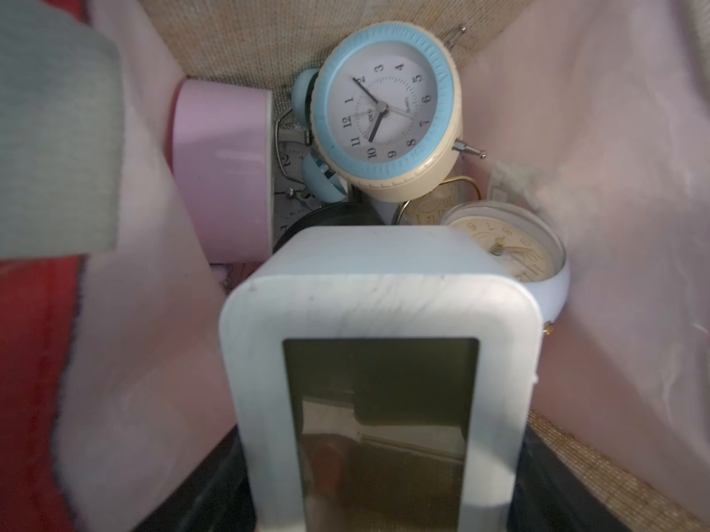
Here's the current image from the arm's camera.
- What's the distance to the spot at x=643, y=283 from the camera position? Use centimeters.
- 14.6 centimeters.
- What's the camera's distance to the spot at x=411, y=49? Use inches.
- Approximately 6.1 inches.
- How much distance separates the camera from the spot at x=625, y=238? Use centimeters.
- Depth: 14.9 centimeters.
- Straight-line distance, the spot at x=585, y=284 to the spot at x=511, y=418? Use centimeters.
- That's roughly 14.9 centimeters.
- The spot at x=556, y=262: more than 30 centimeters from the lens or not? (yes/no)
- No.
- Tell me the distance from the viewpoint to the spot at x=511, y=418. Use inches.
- Maybe 2.7 inches.
